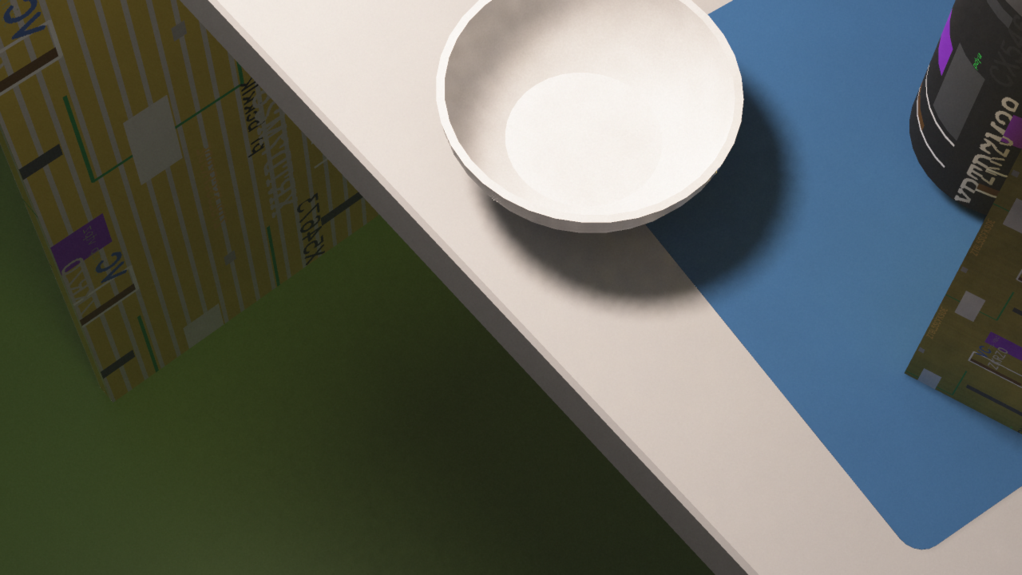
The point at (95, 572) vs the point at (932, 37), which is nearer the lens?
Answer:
The point at (932, 37).
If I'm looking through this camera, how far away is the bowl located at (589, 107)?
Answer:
27 in.
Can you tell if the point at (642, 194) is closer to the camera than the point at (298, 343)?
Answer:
Yes.
